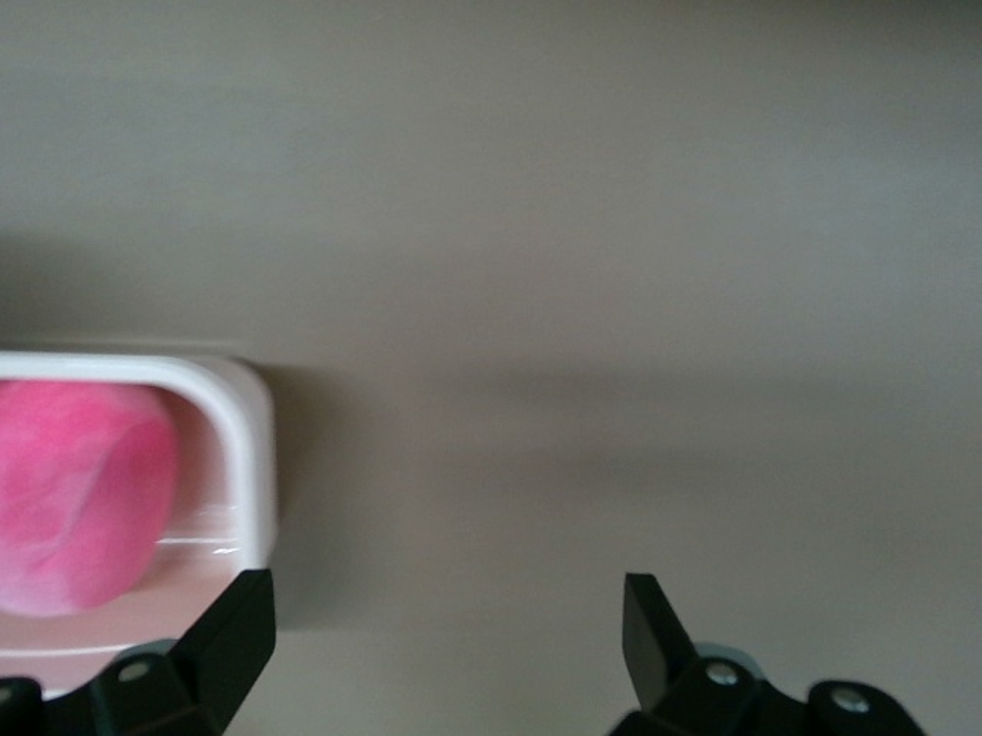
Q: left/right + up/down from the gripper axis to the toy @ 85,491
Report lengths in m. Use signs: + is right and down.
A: (-0.277, 0.055)
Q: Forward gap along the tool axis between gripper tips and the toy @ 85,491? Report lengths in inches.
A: 9.9
